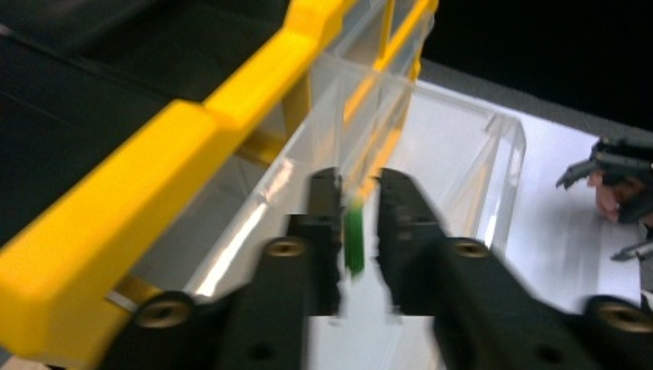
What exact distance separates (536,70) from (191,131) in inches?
54.58

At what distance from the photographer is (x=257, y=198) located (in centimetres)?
11.5

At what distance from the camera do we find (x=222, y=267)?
0.106 metres

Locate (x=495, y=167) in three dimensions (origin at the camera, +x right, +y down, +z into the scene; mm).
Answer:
(59, -6, 117)

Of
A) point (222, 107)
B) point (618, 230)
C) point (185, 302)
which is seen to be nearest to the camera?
point (185, 302)

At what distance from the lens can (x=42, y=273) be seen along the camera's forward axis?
0.239 ft

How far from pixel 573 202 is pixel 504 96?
3.125 feet

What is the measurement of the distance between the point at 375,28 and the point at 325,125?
0.119 metres

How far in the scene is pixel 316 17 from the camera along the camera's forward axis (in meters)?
0.134

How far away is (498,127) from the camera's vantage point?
0.126m

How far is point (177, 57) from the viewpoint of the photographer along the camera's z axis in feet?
0.420

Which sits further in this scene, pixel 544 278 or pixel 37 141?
pixel 544 278

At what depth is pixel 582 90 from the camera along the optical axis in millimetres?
1148

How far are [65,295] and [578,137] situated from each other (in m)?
0.642

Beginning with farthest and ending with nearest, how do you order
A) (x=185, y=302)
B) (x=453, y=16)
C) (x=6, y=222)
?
(x=453, y=16) → (x=6, y=222) → (x=185, y=302)

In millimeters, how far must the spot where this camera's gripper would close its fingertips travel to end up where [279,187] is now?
32

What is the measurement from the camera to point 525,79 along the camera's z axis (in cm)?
121.4

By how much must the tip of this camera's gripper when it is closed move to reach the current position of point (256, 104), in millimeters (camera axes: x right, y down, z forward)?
(-34, -36, 3)

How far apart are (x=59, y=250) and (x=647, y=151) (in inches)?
18.93

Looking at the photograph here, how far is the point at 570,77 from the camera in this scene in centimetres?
113.8

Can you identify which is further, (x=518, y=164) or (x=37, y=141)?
(x=518, y=164)

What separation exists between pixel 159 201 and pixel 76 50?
0.273 feet

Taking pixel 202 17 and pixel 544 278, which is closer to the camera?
pixel 202 17

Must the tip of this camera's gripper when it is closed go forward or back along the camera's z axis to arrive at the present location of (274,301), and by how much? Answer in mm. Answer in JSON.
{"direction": "back", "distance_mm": 55}

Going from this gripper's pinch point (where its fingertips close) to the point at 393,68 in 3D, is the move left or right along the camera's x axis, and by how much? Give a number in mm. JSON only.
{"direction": "right", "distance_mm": 50}

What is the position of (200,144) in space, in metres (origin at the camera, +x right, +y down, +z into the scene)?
(-0.037, -0.012, 0.097)

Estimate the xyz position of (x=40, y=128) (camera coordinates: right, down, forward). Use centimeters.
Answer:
(-8.8, -1.8, 10.2)
